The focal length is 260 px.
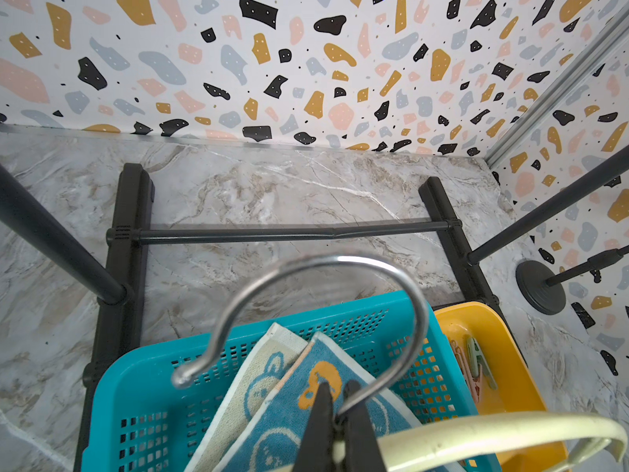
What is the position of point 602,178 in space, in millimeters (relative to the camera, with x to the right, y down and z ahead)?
(341, -64, 287)

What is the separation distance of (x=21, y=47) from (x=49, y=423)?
41.8 centimetres

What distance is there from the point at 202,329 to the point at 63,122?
0.38 metres

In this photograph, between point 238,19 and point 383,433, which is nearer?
point 383,433

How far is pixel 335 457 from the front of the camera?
67mm

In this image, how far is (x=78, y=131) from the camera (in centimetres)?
46.6

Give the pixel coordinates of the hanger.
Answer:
[493,429]

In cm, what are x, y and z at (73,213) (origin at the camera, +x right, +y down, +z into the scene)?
(-33.1, -2.8, 39.7)

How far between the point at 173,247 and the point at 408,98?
19.75 inches

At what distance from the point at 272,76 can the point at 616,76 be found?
0.66 meters

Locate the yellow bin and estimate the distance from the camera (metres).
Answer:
[489,322], 0.402 metres

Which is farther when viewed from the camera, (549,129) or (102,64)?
(549,129)

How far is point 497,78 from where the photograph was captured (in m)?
0.54

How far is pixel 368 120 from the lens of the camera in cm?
55.8

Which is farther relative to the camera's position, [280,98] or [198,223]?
[280,98]

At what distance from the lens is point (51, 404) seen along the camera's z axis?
29.2 cm

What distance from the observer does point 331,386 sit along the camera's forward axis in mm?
277

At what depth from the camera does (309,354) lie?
28.9 centimetres

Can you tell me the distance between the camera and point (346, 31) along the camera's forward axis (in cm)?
41.4
